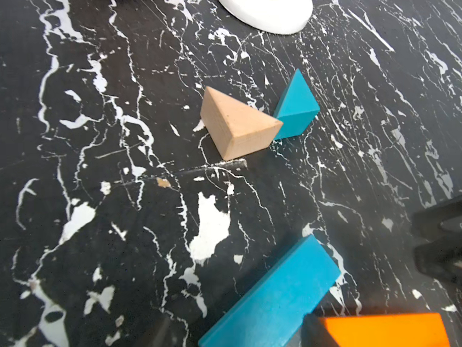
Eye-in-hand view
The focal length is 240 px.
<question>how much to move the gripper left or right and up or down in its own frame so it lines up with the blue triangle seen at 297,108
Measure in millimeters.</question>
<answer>Right: 43 millimeters, up: 61 millimeters.</answer>
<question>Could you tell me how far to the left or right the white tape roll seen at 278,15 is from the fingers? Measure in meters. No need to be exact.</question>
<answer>Right: 0.04 meters.</answer>
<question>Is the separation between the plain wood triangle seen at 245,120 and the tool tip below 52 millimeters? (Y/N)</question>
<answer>N.</answer>
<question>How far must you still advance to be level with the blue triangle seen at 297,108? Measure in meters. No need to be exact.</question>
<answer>0.12 meters.</answer>
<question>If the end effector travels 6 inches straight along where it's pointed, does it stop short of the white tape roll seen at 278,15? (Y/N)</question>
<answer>Y.</answer>
